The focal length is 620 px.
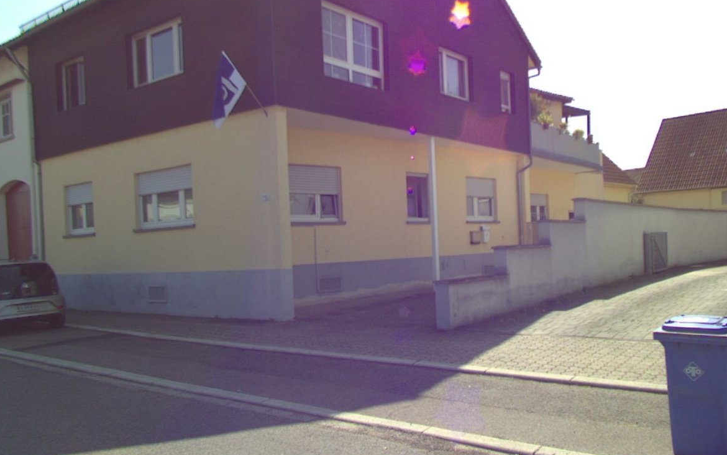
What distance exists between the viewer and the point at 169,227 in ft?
48.0

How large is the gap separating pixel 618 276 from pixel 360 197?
699 centimetres

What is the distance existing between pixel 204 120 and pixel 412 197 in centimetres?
660

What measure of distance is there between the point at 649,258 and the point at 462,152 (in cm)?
618

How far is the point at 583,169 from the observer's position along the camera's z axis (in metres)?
24.5

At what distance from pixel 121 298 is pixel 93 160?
142 inches

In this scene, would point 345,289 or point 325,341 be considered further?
point 345,289

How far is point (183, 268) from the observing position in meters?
14.0

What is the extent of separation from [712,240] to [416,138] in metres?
13.5

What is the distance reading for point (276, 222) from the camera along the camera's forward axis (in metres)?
12.2

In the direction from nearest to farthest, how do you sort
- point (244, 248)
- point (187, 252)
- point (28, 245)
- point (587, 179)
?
point (244, 248), point (187, 252), point (28, 245), point (587, 179)

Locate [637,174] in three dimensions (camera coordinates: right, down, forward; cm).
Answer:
(2259, -423, 4991)

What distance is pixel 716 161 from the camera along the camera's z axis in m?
40.4

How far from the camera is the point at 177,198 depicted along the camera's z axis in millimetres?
16815

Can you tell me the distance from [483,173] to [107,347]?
12.1 metres

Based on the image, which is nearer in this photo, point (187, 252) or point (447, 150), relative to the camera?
point (187, 252)

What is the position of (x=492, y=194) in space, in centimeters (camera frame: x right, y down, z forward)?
(409, -103, 1942)

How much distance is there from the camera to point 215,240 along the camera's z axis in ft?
43.8

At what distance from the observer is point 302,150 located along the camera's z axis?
14700 millimetres

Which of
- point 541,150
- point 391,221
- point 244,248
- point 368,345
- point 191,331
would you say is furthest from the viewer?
point 541,150

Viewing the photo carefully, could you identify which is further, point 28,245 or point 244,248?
point 28,245

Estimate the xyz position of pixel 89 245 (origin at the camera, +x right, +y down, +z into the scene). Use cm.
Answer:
(-708, 47, 1652)

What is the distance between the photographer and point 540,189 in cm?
2503
